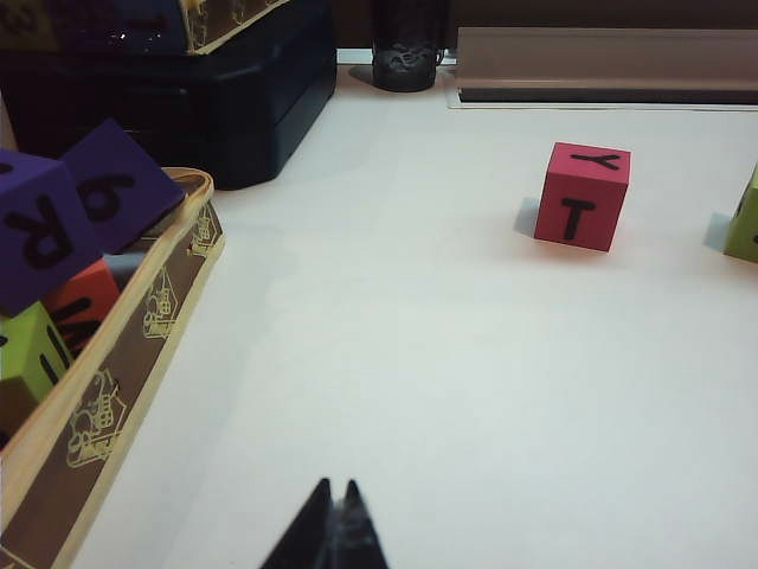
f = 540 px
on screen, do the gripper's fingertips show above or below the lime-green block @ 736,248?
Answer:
below
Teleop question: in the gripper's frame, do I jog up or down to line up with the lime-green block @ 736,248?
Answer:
down
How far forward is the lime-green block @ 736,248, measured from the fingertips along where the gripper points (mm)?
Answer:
about 256 millimeters
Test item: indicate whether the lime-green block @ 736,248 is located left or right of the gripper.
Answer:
right
